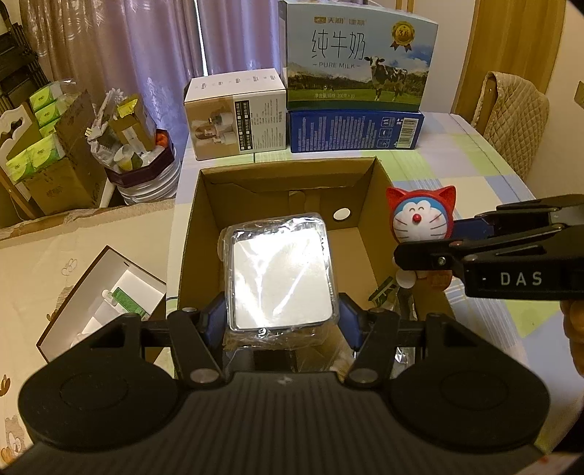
Is the gap between the camera and the surface at (480, 275) smaller than 20 centimetres? Write 1 for yes and 0 for no.
1
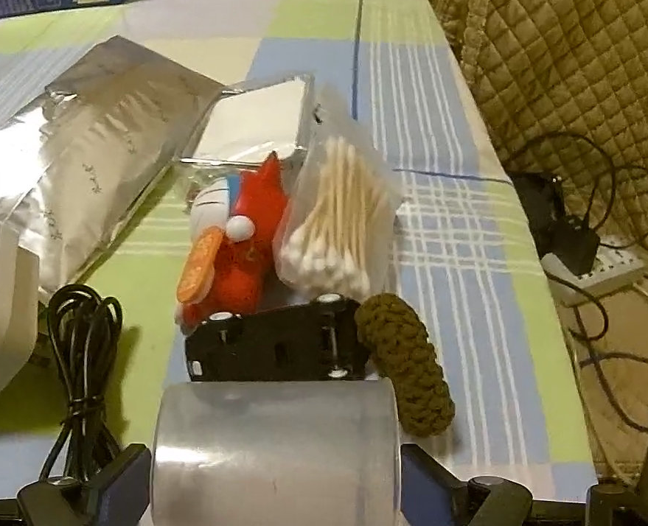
Is the gap between the camera and the surface at (225, 34) smaller than 64 centimetres? Write 1 for yes and 0 for no.
1
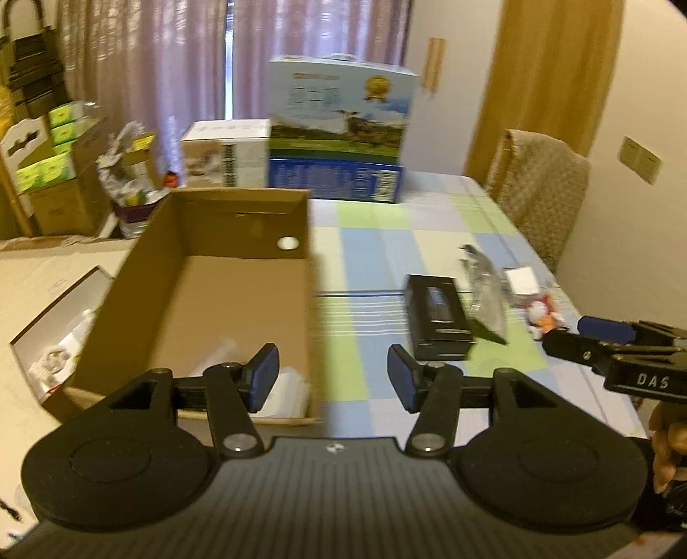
Is the gap between the camera and the surface at (139, 227) smaller than 50 centimetres? Write 1 for yes and 0 for no.
0
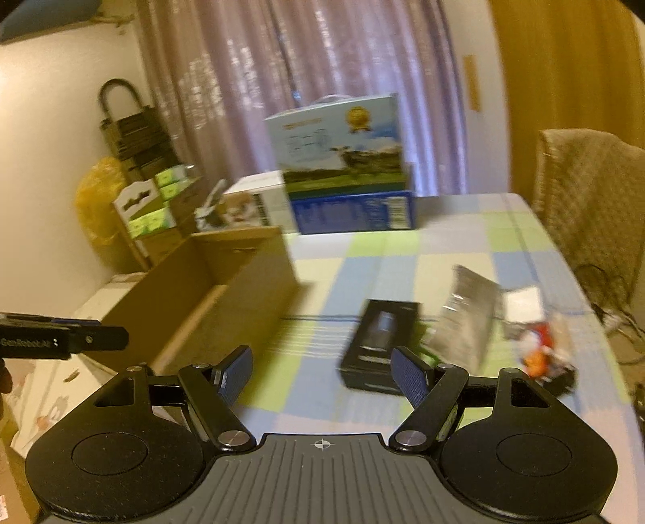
Is the gap between the camera and the surface at (111, 64) smaller than 60 centimetres? Write 1 for yes and 0 for no.
0
